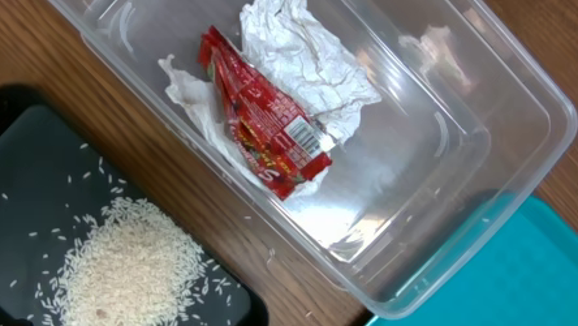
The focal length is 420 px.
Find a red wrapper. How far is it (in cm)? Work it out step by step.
Location: (262, 129)
Opposite edges: (198, 54), (311, 178)
Apparent size = √((311 − 198)² + (178 − 54)²) = 168 px
Physical size ≈ 12.9 cm
Distance = focal length × physical size ÷ apparent size = 420 × 12.9 ÷ 168 = 32.2 cm
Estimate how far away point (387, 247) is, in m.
0.368
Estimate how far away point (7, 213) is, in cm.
34.1
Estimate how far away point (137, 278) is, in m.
0.351
